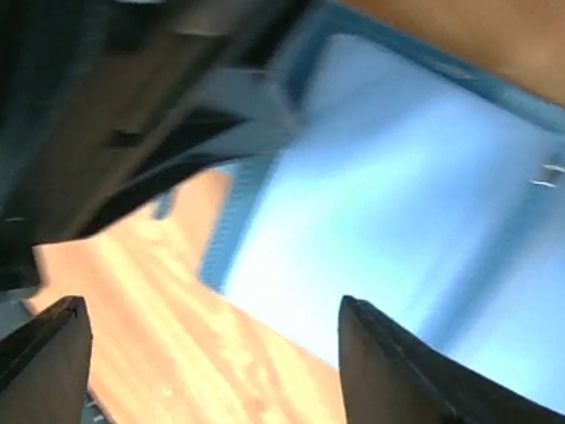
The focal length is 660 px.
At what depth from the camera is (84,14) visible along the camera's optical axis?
6.7cm

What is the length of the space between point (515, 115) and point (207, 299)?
12.1cm

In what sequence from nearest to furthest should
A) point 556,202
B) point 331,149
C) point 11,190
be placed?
1. point 11,190
2. point 556,202
3. point 331,149

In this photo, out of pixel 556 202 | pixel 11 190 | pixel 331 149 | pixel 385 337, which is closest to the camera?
pixel 11 190

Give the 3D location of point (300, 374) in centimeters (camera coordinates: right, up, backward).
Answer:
(0.6, -5.7, -23.1)

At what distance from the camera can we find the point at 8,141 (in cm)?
8.8

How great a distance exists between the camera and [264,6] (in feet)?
0.27

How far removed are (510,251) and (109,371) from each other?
0.17 m

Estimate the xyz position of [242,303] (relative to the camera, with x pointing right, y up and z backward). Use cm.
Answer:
(-1.4, -3.1, -22.3)

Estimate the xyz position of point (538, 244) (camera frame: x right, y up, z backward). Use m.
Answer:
(0.065, -0.008, -0.175)

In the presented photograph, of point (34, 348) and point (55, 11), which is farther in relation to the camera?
point (34, 348)

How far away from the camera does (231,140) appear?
16.9cm

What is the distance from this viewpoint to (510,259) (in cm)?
17.9

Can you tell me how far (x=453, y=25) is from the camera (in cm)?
17.7

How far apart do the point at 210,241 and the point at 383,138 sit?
0.07m

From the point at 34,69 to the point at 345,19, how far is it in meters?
0.12

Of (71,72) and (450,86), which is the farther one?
(450,86)

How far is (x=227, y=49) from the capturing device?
87 mm

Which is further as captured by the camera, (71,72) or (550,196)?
(550,196)

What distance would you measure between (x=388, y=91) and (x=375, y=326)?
8.1cm

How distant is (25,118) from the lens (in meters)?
0.08

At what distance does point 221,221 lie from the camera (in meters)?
0.22

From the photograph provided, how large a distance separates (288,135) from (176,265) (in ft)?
0.27
